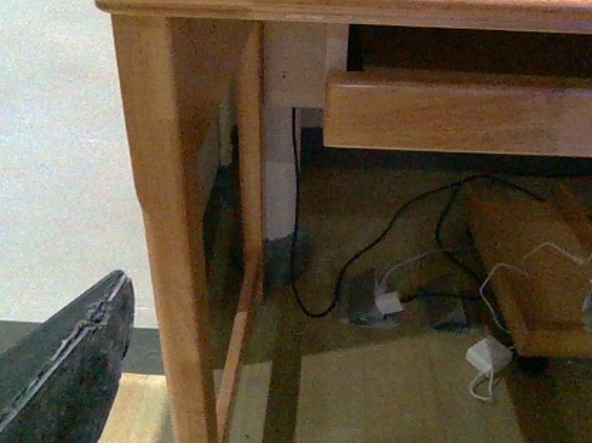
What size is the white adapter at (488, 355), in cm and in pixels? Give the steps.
Actual size ≈ 5.7 cm
Edge pixels: (476, 343), (501, 368)
Apparent size = √((501 - 476)² + (368 - 343)²) = 35 px
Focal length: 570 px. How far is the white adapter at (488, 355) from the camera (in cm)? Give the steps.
Depth = focal length × actual size / apparent size = 570 × 5.7 / 35 = 92.8 cm
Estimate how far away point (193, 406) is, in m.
0.532
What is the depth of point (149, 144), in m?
0.382
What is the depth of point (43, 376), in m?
0.072
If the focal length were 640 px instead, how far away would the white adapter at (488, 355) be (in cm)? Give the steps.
Depth = focal length × actual size / apparent size = 640 × 5.7 / 35 = 104.2 cm
